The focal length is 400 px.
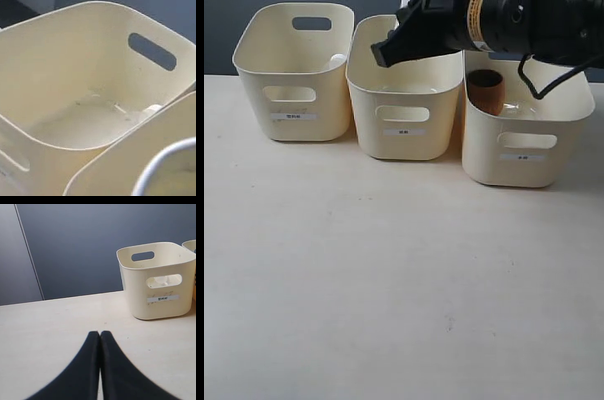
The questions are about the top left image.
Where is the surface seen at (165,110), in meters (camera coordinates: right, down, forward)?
(0.061, 0.011, 0.359)

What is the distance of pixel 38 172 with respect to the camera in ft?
1.085

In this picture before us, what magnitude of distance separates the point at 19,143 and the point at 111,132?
0.718 feet

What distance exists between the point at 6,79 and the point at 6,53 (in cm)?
3.1

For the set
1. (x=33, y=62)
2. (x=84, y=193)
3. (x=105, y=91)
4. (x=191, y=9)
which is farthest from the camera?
(x=191, y=9)

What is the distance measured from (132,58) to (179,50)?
0.074 metres

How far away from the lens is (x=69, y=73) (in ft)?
1.730

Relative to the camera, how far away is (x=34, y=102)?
0.500 meters

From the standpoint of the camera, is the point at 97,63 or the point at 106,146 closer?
the point at 106,146

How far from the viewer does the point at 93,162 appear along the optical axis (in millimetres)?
302

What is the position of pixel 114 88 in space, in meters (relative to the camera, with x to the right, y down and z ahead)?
(0.023, -0.014, 0.559)

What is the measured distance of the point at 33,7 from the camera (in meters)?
1.196

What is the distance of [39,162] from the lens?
1.053 feet

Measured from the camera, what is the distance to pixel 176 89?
0.472m

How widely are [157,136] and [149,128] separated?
2.2 centimetres

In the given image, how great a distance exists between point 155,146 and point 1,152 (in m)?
0.138

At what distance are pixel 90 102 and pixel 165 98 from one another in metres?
0.118

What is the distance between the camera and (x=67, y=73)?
523 millimetres

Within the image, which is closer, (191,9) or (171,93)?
(171,93)

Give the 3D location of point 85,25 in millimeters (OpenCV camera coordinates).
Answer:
(-15, -89, 507)

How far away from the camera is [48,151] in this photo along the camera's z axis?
1.015 ft

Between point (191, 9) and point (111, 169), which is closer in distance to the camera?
point (111, 169)

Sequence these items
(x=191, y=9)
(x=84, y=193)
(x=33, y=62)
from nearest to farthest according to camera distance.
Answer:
(x=84, y=193) < (x=33, y=62) < (x=191, y=9)
